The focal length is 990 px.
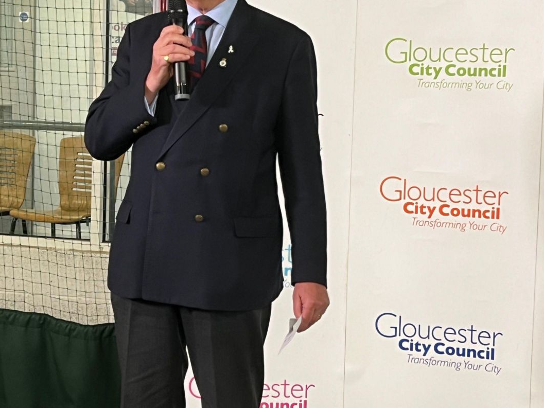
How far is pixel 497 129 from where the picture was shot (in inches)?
123

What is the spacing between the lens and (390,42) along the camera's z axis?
3.22 m

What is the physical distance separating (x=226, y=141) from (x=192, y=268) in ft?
0.95

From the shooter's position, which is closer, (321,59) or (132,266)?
(132,266)

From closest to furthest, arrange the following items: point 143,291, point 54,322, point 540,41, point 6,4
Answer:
1. point 143,291
2. point 540,41
3. point 54,322
4. point 6,4

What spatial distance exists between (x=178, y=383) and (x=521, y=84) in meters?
1.55

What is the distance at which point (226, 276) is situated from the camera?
6.96ft

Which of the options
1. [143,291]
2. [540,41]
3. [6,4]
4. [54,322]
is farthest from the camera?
[6,4]

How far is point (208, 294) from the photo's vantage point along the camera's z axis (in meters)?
2.11

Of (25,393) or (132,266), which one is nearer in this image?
(132,266)

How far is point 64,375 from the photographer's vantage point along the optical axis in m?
4.03

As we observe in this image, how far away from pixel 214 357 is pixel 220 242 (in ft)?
0.82

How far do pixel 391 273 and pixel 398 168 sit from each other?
0.35 meters

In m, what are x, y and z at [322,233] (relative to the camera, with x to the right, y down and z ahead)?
(0.12, 0.07, 2.28)

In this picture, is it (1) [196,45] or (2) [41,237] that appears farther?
(2) [41,237]

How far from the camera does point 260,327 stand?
225 centimetres

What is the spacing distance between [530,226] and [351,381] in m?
0.79

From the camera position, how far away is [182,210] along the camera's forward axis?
2141 mm

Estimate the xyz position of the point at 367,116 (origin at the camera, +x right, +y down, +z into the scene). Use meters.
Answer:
(0.32, -0.29, 3.26)

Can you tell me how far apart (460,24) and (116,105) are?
1.42 metres

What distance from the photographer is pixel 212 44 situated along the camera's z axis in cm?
222

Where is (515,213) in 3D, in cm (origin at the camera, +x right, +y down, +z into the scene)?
(77, 3, 314)

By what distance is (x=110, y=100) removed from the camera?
2.17 m
